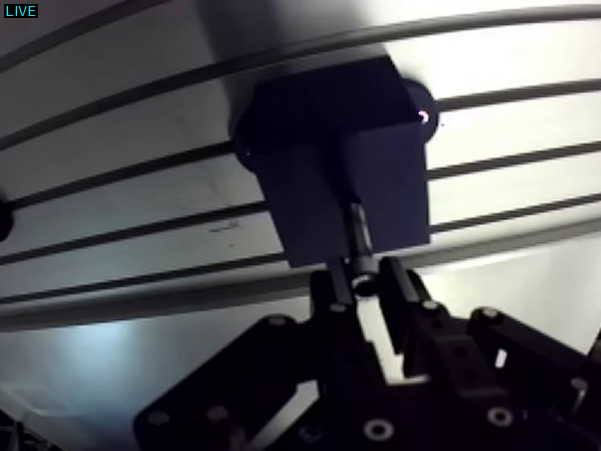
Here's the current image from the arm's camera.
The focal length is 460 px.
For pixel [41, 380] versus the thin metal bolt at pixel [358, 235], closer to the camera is the thin metal bolt at pixel [358, 235].
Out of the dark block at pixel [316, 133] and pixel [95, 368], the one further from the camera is pixel [95, 368].
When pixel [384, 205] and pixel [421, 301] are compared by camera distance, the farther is pixel [384, 205].
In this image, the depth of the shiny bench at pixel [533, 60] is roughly 23.0 centimeters.
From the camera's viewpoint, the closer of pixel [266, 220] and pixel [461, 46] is pixel [461, 46].
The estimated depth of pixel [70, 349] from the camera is 40.8 centimeters.
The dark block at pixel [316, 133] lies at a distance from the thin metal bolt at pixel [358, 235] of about 4.6 centimeters.
